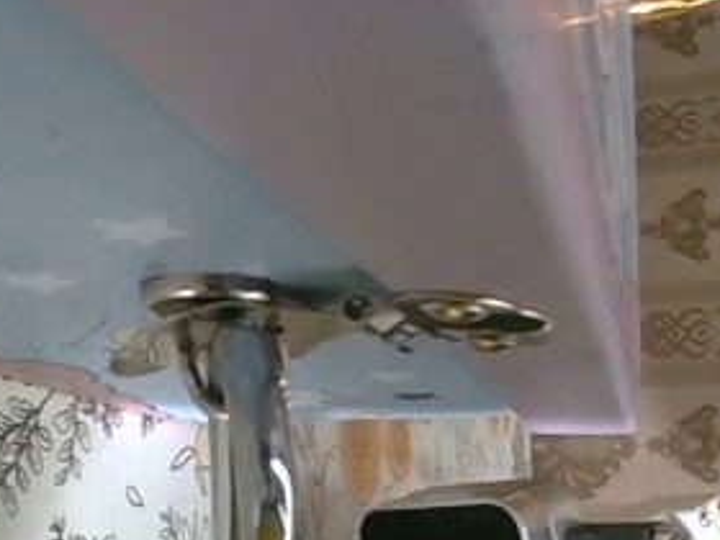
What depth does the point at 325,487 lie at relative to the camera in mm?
240

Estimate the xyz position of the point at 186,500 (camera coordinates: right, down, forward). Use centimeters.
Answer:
(-3.0, 4.0, 17.0)

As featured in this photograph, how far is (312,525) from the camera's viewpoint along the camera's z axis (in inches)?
8.99

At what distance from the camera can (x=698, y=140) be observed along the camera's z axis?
690 millimetres

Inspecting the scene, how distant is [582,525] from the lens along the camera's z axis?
195mm

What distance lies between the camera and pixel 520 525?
0.19m

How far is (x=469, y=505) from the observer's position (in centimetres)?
19.4

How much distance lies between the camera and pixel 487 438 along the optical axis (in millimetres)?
460

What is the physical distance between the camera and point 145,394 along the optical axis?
5.48 inches

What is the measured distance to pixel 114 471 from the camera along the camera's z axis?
0.15 metres
